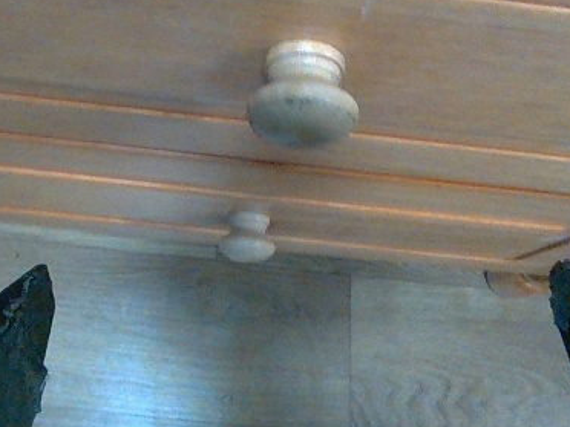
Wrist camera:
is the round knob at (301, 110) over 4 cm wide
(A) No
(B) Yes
A
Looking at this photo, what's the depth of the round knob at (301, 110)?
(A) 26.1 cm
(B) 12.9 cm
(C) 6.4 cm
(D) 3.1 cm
B
